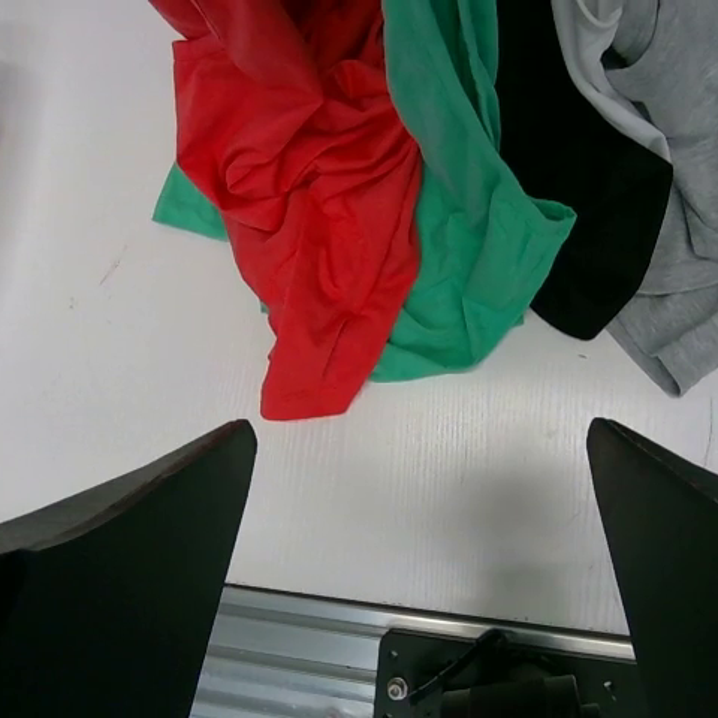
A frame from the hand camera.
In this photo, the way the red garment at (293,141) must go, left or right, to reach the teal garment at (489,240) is right.
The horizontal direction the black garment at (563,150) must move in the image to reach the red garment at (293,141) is left.
